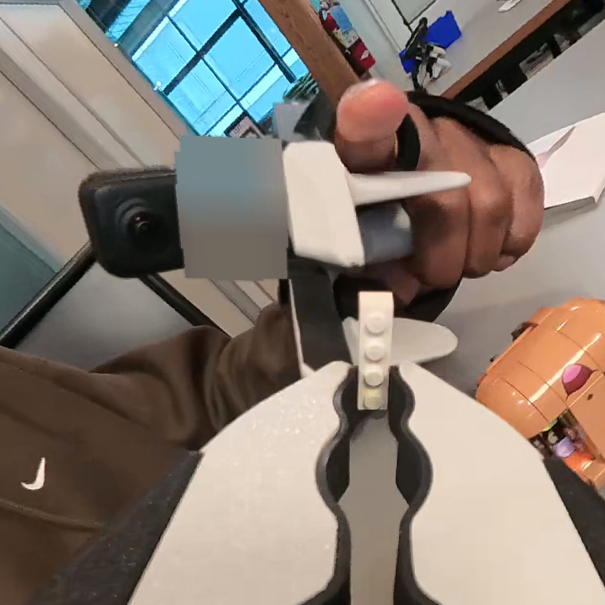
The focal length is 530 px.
In this picture, how far from the camera is the spot at pixel (x=163, y=522), in cm? Roughly is fine.
~8cm
Calculate the distance from the spot at pixel (x=541, y=359) to the spot at pixel (x=90, y=203). I need it in cm. Roughly is fine.
~19cm
How far is the spot at pixel (x=50, y=188) located from the spot at pixel (x=140, y=592), in cm? Roughly is fine.
~315cm
In this image, is the spot at pixel (x=50, y=188) over 150cm away from the camera?
Yes
